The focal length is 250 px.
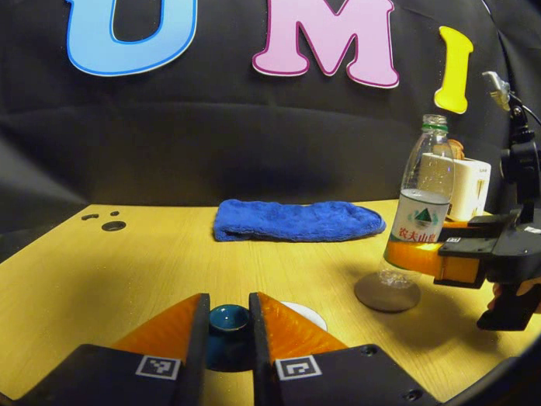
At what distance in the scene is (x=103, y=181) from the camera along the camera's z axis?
1.555ft

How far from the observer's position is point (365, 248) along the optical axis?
1.308 feet

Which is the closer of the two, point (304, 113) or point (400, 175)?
point (304, 113)

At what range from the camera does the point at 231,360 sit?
95mm

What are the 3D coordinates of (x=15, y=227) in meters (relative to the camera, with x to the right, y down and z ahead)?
(-0.688, 0.106, 0.397)

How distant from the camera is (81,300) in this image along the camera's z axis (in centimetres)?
21.0

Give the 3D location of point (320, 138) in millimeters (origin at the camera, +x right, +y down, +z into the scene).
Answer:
(107, -148, 490)

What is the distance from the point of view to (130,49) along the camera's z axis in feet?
0.994

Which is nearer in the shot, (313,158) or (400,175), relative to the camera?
(313,158)

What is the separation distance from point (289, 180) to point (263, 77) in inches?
9.93

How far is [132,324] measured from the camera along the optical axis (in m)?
0.200

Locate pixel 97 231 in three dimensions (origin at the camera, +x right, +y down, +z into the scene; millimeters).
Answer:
(-340, 75, 400)

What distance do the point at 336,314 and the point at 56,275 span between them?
1.218ft

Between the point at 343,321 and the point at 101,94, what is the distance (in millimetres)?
569

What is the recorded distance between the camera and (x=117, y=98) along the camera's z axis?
362mm

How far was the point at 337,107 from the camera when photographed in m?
0.458

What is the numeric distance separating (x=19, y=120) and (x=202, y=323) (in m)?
0.627

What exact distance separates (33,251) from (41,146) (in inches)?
11.52

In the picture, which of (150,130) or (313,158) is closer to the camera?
(150,130)

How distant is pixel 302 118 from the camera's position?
460 mm

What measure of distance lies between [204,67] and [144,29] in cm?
15.0
